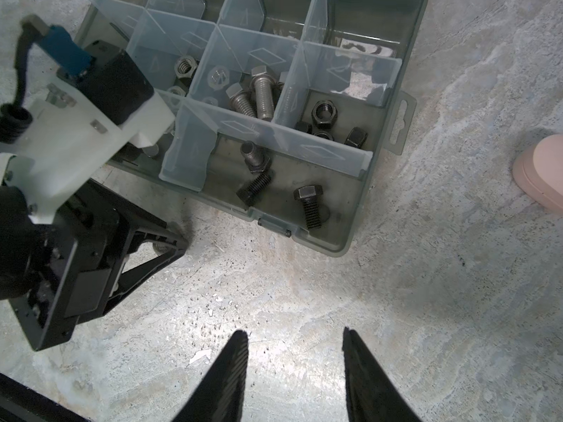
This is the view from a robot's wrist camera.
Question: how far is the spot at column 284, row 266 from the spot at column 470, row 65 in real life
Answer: 9.1 inches

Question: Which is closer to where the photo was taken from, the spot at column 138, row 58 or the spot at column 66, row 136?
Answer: the spot at column 66, row 136

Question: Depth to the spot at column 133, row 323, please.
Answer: 9.2 inches

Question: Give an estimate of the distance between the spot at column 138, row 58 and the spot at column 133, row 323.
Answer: 8.9 inches

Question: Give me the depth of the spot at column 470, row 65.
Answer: 7.9 inches

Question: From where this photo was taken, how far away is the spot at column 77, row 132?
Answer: 5.0 inches

